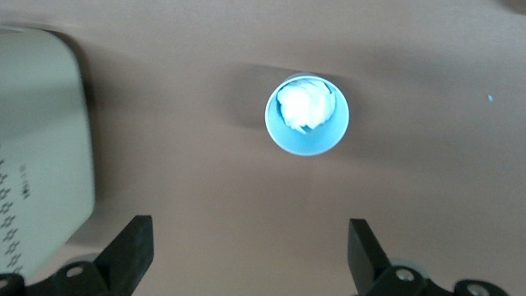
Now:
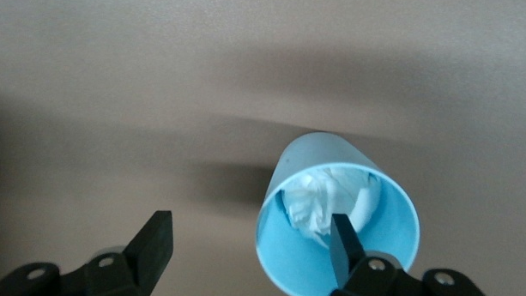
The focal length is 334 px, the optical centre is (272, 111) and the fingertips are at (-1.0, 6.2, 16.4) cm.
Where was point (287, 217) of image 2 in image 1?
[283, 119]
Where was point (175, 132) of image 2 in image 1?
[215, 74]
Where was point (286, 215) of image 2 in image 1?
[282, 118]
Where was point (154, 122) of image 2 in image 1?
[202, 68]
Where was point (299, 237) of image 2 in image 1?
[290, 129]
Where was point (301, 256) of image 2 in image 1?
[292, 137]
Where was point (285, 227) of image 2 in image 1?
[282, 124]
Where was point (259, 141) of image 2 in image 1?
[266, 78]
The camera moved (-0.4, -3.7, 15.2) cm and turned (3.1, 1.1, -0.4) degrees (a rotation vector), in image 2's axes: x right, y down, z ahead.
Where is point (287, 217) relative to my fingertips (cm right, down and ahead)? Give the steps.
Same point in image 1: (283, 119)
Lens distortion: small
Without the rotation = (283, 119) rotated by (-3.1, -1.1, 0.4) degrees = (276, 137)
Disparity in y = 137 − 217 = -80 px
Pixels from centre = 137 − 111 = 26 px
Depth = (focal length × move down − pixels from centre × move ahead) ÷ disparity = (334 × (-3.7) − 26 × 15.2) ÷ (-80) = (-1235.8 − 395.2) ÷ (-80) = -1631 ÷ (-80) = 20.4 cm
Right of the camera = (x − centre x) × depth ÷ focal length = (287 − 272) × 20.4 ÷ 334 = 0.9 cm
Down from the camera = (y − centre y) × depth ÷ focal length = (217 − 111) × 20.4 ÷ 334 = 6.5 cm
From the fingertips = (right, down, depth) − fingertips = (0.9, 6.5, 20.4) − (-1.0, 6.2, 16.4) = (1.9, 0.3, 4.0) cm
Would the fingertips close on that exact spot? no
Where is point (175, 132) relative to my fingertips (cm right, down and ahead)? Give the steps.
Same point in image 1: (215, 74)
Lens distortion: small
Without the rotation = (215, 74) rotated by (-3.1, -1.1, 0.4) degrees = (209, 92)
Disparity in y = 92 − 132 = -40 px
Pixels from centre = 92 − 111 = -19 px
Depth = (focal length × move down − pixels from centre × move ahead) ÷ disparity = (334 × (-3.7) − (-19) × 15.2) ÷ (-40) = (-1235.8 − (-288.8)) ÷ (-40) = -947 ÷ (-40) = 23.7 cm
Right of the camera = (x − centre x) × depth ÷ focal length = (175 − 272) × 23.7 ÷ 334 = -6.9 cm
Down from the camera = (y − centre y) × depth ÷ focal length = (132 − 111) × 23.7 ÷ 334 = 1.5 cm
From the fingertips = (right, down, depth) − fingertips = (-6.9, 1.5, 23.7) − (-1.0, 6.2, 16.4) = (-5.9, -4.7, 7.3) cm
Would the fingertips close on that exact spot? no
